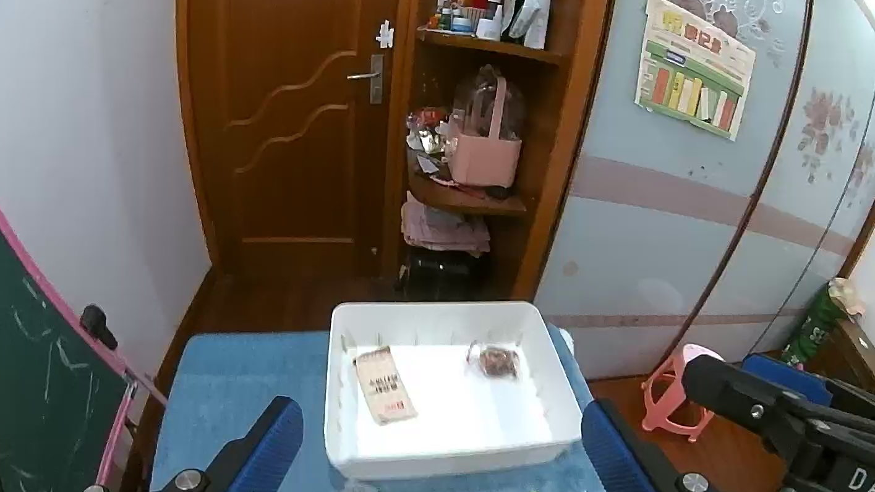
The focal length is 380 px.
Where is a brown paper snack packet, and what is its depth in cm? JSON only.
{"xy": [383, 394], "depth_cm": 51.7}
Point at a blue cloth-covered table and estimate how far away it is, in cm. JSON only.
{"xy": [237, 375], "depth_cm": 51.8}
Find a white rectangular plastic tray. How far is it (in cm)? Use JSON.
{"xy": [453, 452], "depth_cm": 39.0}
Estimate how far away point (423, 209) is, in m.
1.30
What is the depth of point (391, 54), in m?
1.12
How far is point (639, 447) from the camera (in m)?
0.08
